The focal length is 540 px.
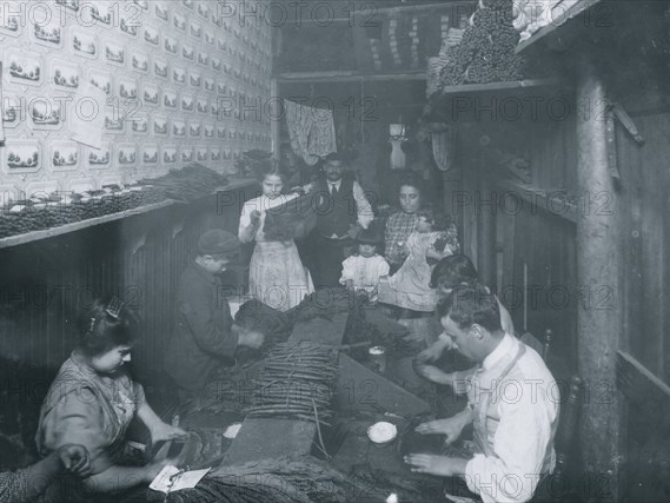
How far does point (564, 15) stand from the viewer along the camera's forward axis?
318 cm

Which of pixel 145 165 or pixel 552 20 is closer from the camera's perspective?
pixel 552 20

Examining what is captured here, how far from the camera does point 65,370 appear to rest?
11.2ft

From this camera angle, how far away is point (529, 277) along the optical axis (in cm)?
609

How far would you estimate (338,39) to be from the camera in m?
11.2

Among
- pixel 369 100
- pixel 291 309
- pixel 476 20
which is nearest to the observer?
pixel 476 20

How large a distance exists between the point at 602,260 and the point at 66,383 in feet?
12.0

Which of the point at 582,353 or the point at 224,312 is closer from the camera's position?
the point at 582,353

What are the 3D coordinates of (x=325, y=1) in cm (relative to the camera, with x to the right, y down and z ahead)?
(-20, -517, 1108)

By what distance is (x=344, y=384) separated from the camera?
445 cm

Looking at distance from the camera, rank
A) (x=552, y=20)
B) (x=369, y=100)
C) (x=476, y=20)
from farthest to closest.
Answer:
(x=369, y=100) → (x=476, y=20) → (x=552, y=20)

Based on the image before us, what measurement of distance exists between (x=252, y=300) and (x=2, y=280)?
3.36 metres

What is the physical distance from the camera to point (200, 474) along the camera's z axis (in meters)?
3.17

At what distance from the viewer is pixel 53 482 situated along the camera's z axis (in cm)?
309

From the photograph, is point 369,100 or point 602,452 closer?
point 602,452

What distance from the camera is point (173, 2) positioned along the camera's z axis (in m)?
6.47

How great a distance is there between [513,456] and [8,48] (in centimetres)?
399

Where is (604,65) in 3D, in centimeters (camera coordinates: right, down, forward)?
(190, -131, 379)

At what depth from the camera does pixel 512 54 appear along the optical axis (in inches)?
195

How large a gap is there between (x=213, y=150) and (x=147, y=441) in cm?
494

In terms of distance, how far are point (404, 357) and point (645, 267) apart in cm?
269

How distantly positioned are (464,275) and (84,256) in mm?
3217

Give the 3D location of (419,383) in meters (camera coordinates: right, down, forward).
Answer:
(0.85, 1.33, 5.40)
